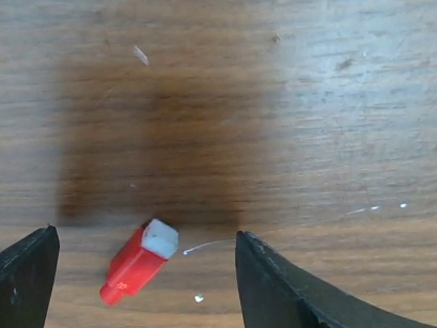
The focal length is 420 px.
The gap between the jaw tips and the small red pen cap seen at (138, 262) is about 1.0 cm.
